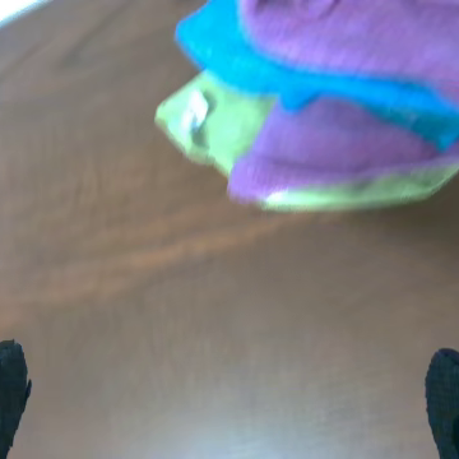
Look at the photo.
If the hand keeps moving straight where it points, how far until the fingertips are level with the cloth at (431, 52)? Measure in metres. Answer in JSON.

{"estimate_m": 0.201}

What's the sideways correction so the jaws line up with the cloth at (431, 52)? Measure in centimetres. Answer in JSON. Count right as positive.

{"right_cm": 12.6}

